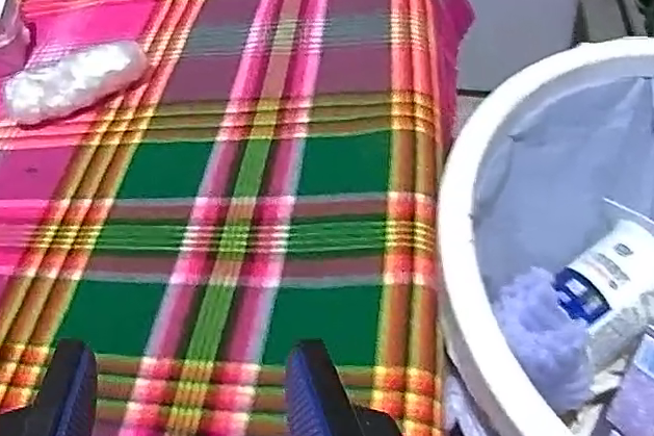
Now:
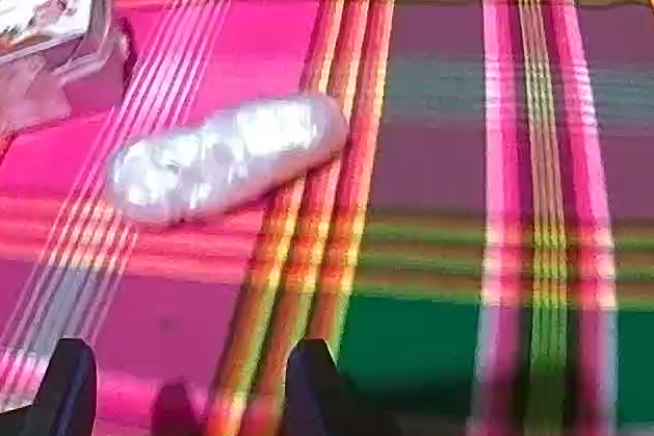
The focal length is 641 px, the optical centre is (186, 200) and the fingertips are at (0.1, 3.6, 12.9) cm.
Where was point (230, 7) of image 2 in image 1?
[100, 9]
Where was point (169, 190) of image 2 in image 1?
[39, 98]
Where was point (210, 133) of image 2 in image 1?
[63, 64]
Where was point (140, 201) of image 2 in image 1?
[22, 106]
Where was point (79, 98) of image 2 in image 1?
out of view
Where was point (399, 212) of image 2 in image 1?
[176, 104]
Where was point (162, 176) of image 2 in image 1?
[33, 88]
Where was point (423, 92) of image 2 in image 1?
[207, 43]
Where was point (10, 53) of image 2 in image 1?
out of view
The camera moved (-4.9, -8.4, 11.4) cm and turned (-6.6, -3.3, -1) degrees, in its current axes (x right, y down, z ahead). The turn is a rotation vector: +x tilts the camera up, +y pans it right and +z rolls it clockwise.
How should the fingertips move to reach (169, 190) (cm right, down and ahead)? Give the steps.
Same point in image 1: (39, 98)
Lens distortion: small
Corrected for the turn = (39, 98) rotated by (6.6, 3.3, 1) degrees = (77, 20)
Shift in y = 20 - 190 = -170 px
Pixels from centre = 20 - 200 = -180 px
Depth = (focal length * move down - pixels from centre * move ahead) / shift = (641 * (-8.4) - (-180) * 11.4) / (-170) = (-5384.4 - (-2052)) / (-170) = -3332.4 / (-170) = 19.6 cm
Right of the camera = (x - centre x) * depth / focal length = (169 - 186) * 19.6 / 641 = -0.5 cm
Down from the camera = (y - centre y) * depth / focal length = (190 - 200) * 19.6 / 641 = -0.3 cm
Offset = (right, down, depth) - fingertips = (-0.5, -0.3, 19.6) - (0.1, 3.6, 12.9) = (-0.6, -3.9, 6.7) cm
Is that point where the fingertips would close? no
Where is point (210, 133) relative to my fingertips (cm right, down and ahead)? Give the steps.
Same point in image 1: (63, 64)
Lens distortion: small
Corrected for the turn = (63, 64) rotated by (6.6, 3.3, 1) degrees = (101, -16)
Shift in y = -16 - 133 = -149 px
Pixels from centre = -16 - 200 = -216 px
Depth = (focal length * move down - pixels from centre * move ahead) / shift = (641 * (-8.4) - (-216) * 11.4) / (-149) = (-5384.4 - (-2462.4)) / (-149) = -2922 / (-149) = 19.6 cm
Right of the camera = (x - centre x) * depth / focal length = (210 - 186) * 19.6 / 641 = 0.7 cm
Down from the camera = (y - centre y) * depth / focal length = (133 - 200) * 19.6 / 641 = -2.0 cm
Offset = (right, down, depth) - fingertips = (0.7, -2.0, 19.6) - (0.1, 3.6, 12.9) = (0.6, -5.6, 6.7) cm
Is that point where the fingertips would close? no
